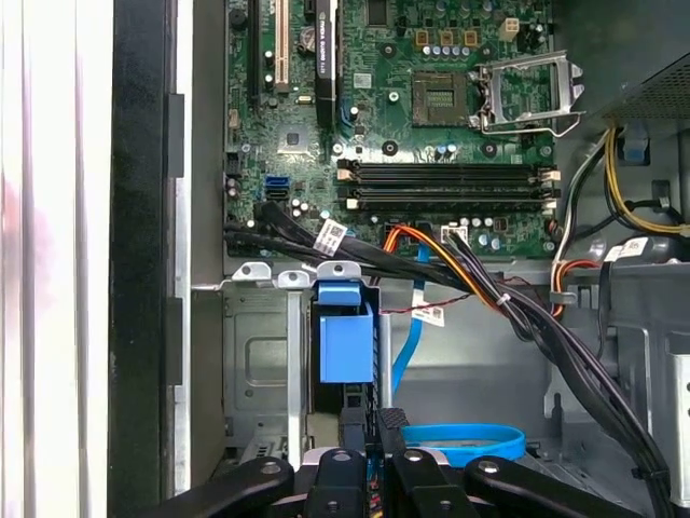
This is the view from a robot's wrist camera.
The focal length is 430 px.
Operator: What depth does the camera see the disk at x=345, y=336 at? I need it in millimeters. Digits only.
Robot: 169
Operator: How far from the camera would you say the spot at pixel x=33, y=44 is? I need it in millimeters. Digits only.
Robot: 327
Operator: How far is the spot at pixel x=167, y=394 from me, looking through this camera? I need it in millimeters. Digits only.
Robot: 153
